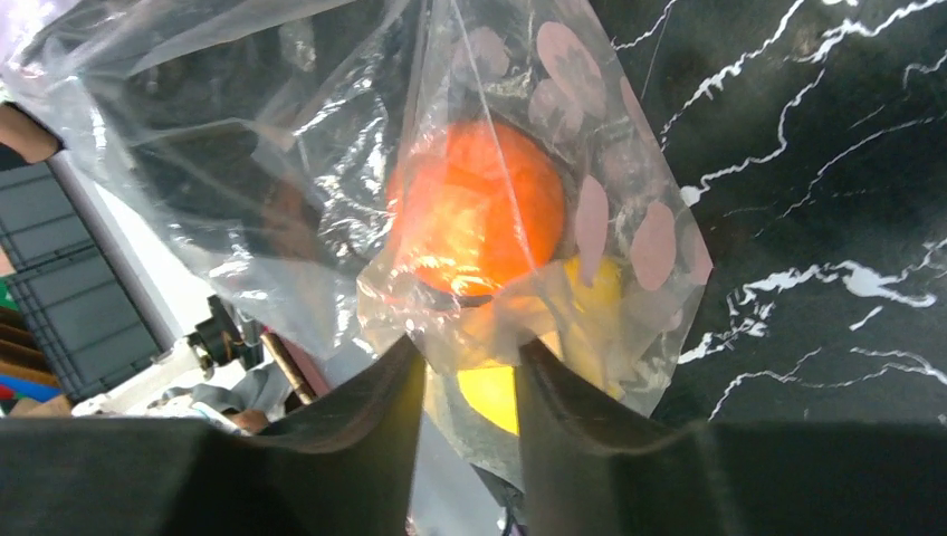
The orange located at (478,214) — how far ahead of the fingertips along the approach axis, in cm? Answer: Something like 2.1 cm.
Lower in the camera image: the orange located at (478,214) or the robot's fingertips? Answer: The robot's fingertips are lower in the camera image.
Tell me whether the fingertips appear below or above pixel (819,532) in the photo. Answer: The fingertips appear above pixel (819,532) in the photo.
